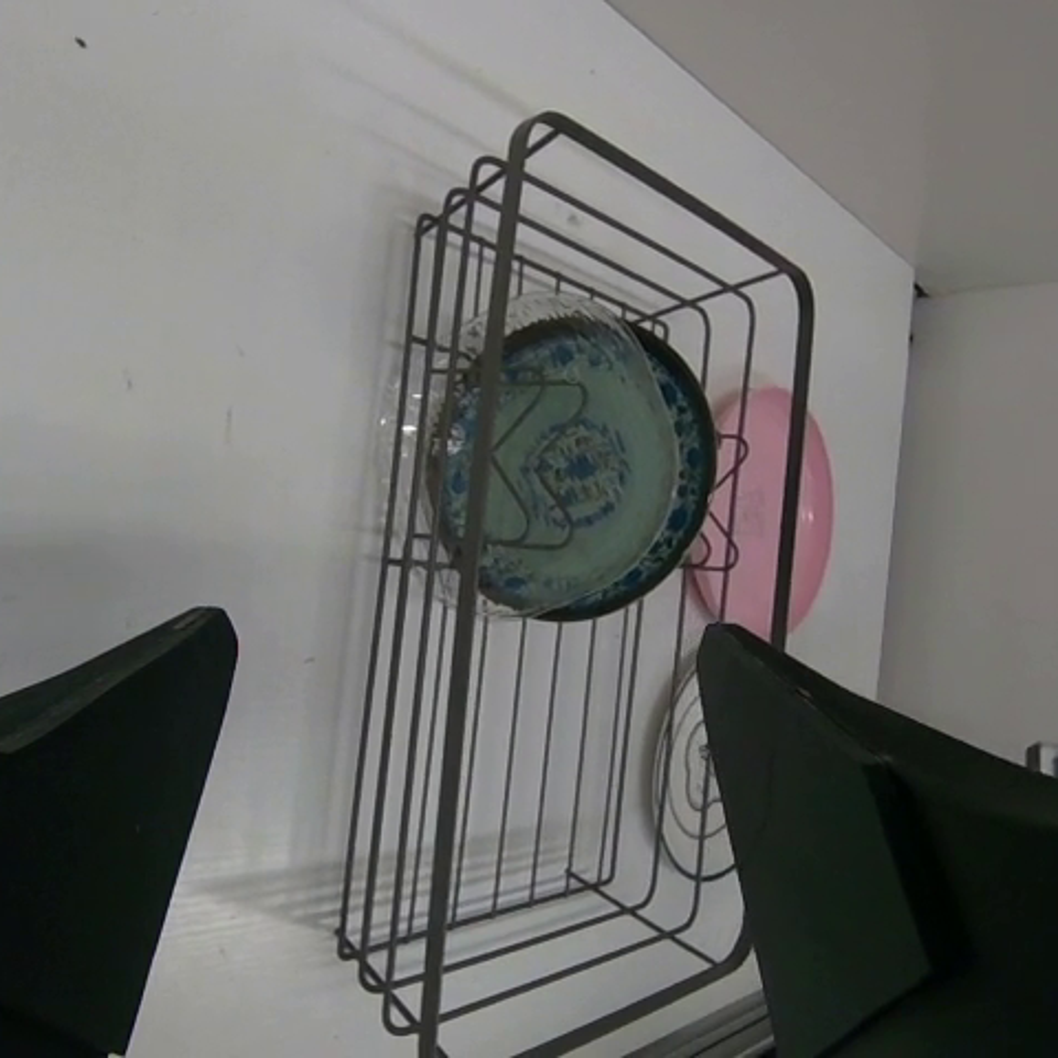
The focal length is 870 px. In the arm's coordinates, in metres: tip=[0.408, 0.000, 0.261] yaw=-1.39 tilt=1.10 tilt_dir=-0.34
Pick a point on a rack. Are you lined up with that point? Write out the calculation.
Rack: pixel (508, 871)
Spot straight below the gripper: (27, 576)
Error right in the image ≈ 0.263 m
Error up in the image ≈ -0.183 m
Image right, in the arm's axes = (cos(yaw), sin(yaw)) = (cos(-1.39), sin(-1.39)) = (0.180, -0.984)
Image up, in the arm's axes = (-sin(yaw), cos(yaw)) = (0.984, 0.180)
Move = error right × image right + error up × image up = 0.263 × (0.180, -0.984) + (-0.183) × (0.984, 0.180) = (-0.133, -0.292) m
Goal = tip + move = (0.408, 0.000) + (-0.133, -0.292) = (0.275, -0.292) m
Distance to move = √((-0.133)² + (-0.292)²) = 0.321 m
Lined up (within 0.02 m)? 0.321 ≥ 0.02, so no
